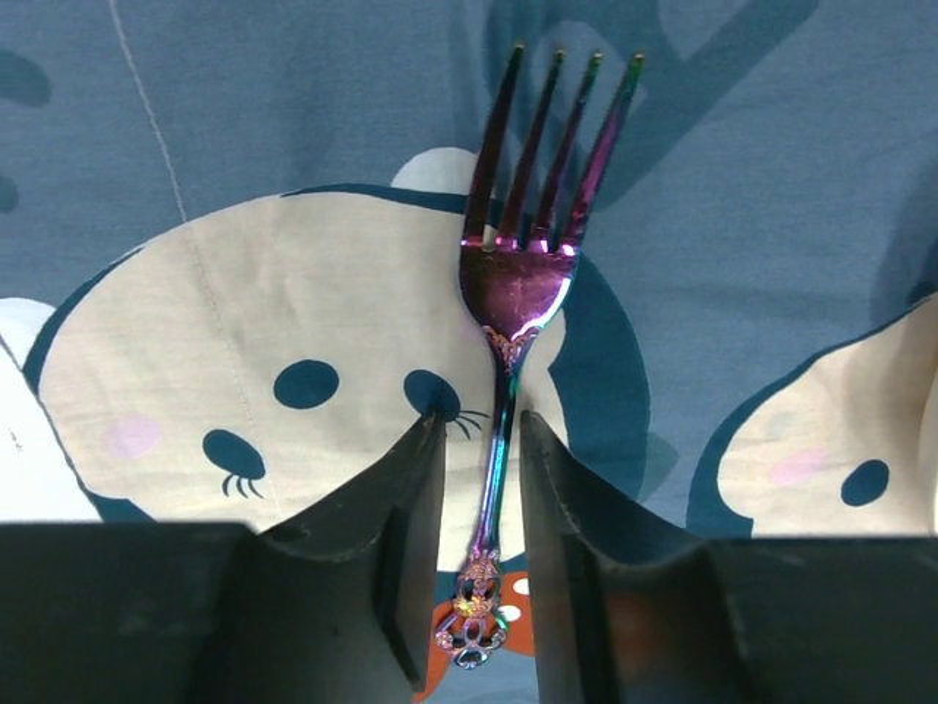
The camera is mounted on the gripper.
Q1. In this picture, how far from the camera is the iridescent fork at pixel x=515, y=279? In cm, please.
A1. 11.9cm

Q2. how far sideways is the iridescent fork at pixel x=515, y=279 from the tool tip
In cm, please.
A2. 0.7cm right

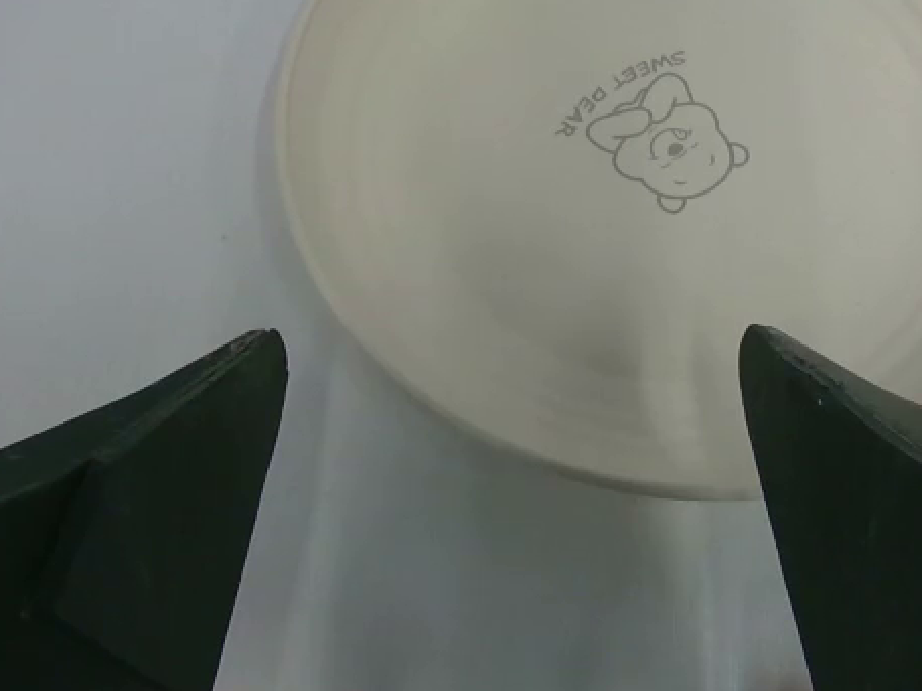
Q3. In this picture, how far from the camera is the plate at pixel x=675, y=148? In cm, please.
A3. 22.0cm

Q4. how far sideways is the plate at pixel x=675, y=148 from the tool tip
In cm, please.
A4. 4.6cm right

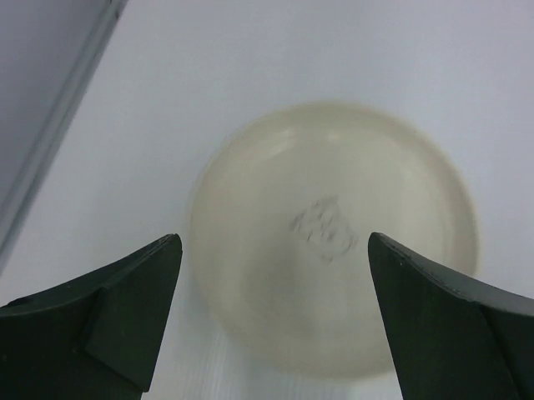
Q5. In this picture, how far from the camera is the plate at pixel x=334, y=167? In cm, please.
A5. 28.5cm

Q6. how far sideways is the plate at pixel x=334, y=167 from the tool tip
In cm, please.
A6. 5.3cm right

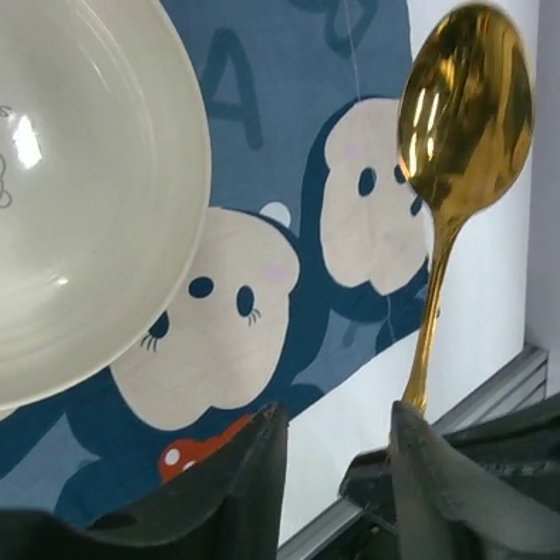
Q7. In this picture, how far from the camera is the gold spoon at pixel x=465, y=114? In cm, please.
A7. 16.2cm

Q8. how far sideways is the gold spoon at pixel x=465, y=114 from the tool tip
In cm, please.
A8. 3.7cm right

